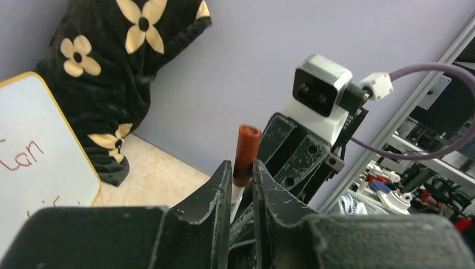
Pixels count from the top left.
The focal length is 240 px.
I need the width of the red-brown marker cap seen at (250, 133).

1.1 cm

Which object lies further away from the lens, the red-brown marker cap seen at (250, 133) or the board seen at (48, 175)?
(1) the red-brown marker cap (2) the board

2

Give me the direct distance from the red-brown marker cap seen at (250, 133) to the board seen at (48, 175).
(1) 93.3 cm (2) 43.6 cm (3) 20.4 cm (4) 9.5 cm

2

